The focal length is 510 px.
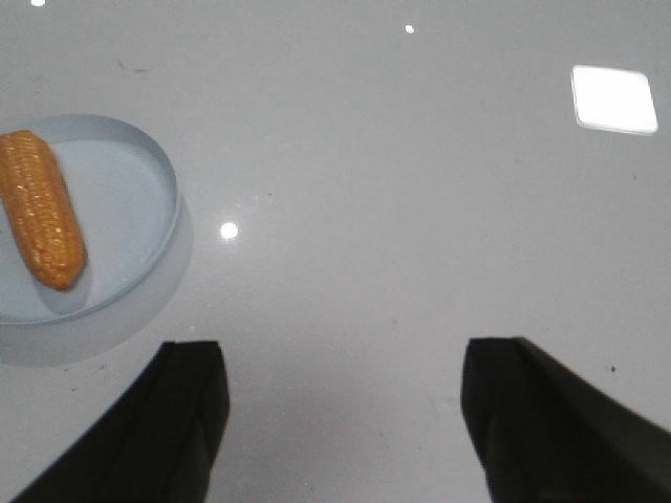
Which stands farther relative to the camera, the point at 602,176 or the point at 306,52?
the point at 306,52

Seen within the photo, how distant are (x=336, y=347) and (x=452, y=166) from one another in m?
0.189

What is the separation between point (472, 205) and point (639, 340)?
0.494ft

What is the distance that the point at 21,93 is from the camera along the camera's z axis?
46.6 cm

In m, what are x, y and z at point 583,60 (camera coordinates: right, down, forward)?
(0.247, -0.176, 0.513)

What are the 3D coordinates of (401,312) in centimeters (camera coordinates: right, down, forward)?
(4.9, 5.2, 36.9)

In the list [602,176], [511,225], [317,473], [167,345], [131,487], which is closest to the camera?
[131,487]

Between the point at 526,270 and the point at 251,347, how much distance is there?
211 mm

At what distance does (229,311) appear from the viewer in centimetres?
36.5

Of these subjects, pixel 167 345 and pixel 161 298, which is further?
pixel 161 298

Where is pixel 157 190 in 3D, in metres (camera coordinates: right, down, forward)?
(-0.140, -0.040, 0.417)

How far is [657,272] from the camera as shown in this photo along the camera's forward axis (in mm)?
393

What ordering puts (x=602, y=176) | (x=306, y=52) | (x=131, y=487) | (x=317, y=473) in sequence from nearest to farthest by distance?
(x=131, y=487), (x=317, y=473), (x=602, y=176), (x=306, y=52)

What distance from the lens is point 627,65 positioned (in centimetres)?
51.1

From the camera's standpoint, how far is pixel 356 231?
1.323 feet

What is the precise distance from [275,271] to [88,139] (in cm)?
20.6

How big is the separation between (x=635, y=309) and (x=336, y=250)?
0.221 m

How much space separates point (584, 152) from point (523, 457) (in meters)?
0.432

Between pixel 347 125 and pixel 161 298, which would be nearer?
pixel 161 298

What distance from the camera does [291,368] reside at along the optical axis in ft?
1.136

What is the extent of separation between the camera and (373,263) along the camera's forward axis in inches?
15.29

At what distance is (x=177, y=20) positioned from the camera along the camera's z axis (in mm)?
523

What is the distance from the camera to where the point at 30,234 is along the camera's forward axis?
0.352 metres
